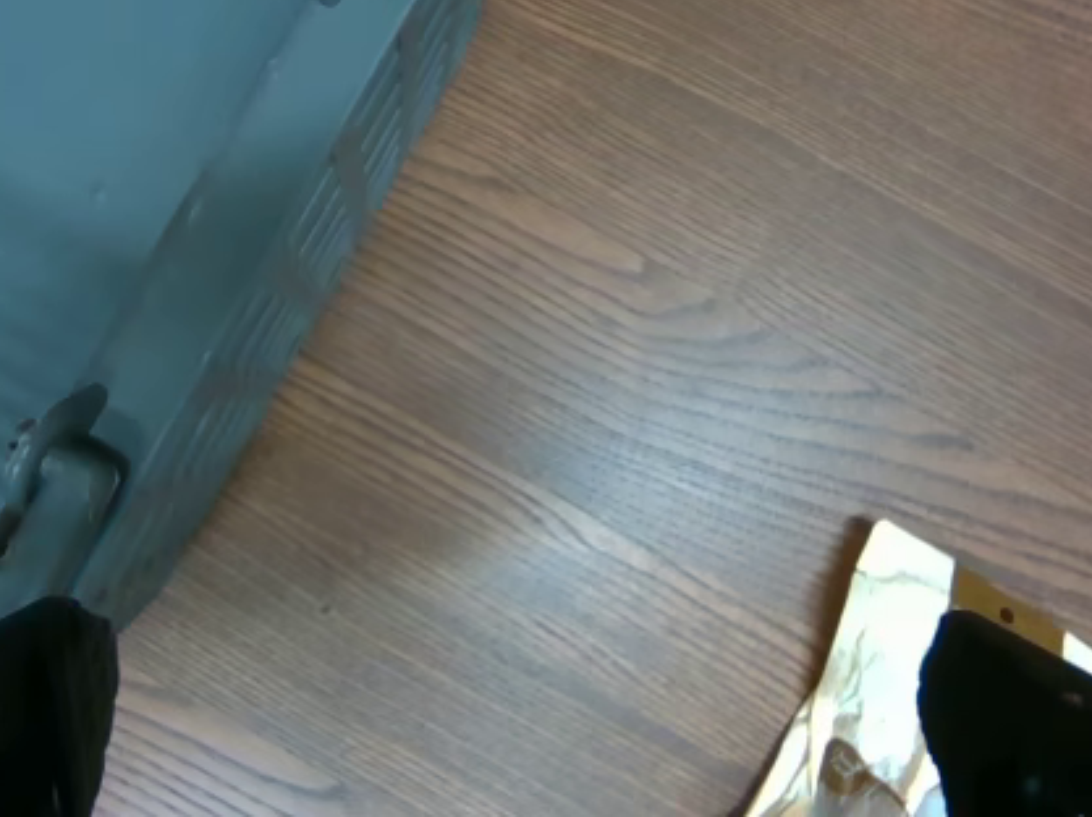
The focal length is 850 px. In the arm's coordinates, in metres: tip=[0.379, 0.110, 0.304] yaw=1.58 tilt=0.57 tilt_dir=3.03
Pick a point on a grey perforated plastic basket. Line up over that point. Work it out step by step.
Grey perforated plastic basket: at (56, 92)
Spot straight below the gripper: (457, 491)
Offset right in the picture ≈ -0.190 m
Offset up in the picture ≈ 0.184 m
Picture right, in the arm's axes = (cos(yaw), sin(yaw)) = (cos(1.58), sin(1.58)) = (-0.009, 1.000)
Picture up, in the arm's axes = (-sin(yaw), cos(yaw)) = (-1.000, -0.009)
Move = offset right × picture right + offset up × picture up = -0.190 × (-0.009, 1.000) + 0.184 × (-1.000, -0.009) = (-0.182, -0.192) m
Target = tip + move = (0.379, 0.110) + (-0.182, -0.192) = (0.197, -0.082) m
Distance to move = √((-0.182)² + (-0.192)²) = 0.265 m
Already lined up (within 0.02 m)? 0.265 ≥ 0.02, so no
